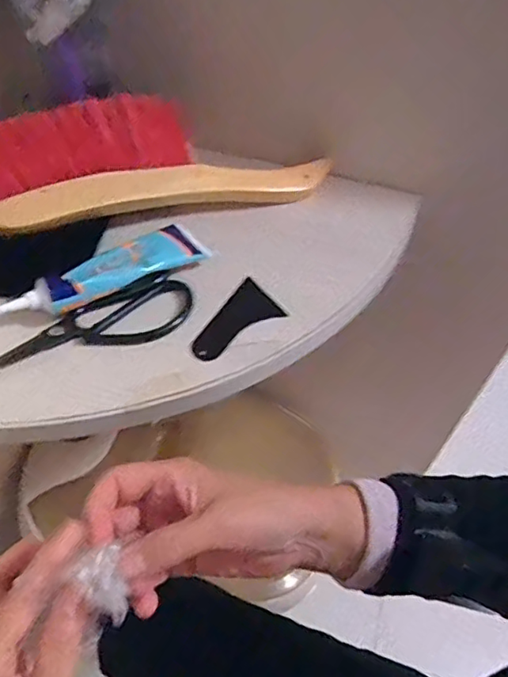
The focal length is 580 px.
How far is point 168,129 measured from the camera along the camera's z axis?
56.0cm

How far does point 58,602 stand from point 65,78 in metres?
0.45

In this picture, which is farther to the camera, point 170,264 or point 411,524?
point 170,264

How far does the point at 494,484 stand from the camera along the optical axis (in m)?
0.41

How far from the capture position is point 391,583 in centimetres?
36.2

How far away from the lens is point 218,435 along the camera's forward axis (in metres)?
0.92

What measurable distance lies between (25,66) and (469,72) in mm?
371

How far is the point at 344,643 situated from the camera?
0.59 metres

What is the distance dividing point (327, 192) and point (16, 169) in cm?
29.7

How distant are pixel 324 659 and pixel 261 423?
0.39 meters

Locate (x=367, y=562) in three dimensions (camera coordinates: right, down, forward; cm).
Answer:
(6.9, 13.6, 35.0)

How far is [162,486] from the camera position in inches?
12.61

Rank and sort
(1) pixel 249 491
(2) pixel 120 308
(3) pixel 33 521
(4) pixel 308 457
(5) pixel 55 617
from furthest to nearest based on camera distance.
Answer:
1. (4) pixel 308 457
2. (3) pixel 33 521
3. (2) pixel 120 308
4. (1) pixel 249 491
5. (5) pixel 55 617

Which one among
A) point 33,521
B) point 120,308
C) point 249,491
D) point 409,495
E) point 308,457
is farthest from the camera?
point 308,457

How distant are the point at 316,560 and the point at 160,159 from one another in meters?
0.39

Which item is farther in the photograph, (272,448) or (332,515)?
(272,448)

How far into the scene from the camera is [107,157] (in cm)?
53.1

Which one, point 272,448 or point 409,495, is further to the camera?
point 272,448

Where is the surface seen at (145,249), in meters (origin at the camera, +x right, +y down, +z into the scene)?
(-0.094, -0.077, 0.499)

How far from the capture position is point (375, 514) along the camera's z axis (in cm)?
34.8

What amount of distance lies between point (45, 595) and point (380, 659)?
0.43m

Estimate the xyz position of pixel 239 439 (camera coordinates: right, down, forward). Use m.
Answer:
(-0.024, 0.161, 0.918)

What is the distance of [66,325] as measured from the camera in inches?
18.20
